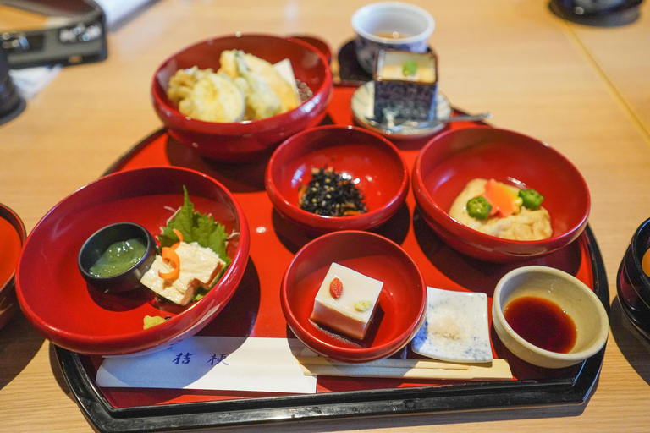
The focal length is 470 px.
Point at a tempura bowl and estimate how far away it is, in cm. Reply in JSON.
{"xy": [246, 130], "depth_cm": 39.1}
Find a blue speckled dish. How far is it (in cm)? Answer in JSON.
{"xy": [454, 327], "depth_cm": 32.4}
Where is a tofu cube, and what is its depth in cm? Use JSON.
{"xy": [189, 276], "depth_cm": 32.9}
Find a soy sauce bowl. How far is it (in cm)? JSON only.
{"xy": [562, 298], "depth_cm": 33.2}
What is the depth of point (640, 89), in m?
0.543
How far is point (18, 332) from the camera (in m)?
0.336
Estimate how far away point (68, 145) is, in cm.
47.8
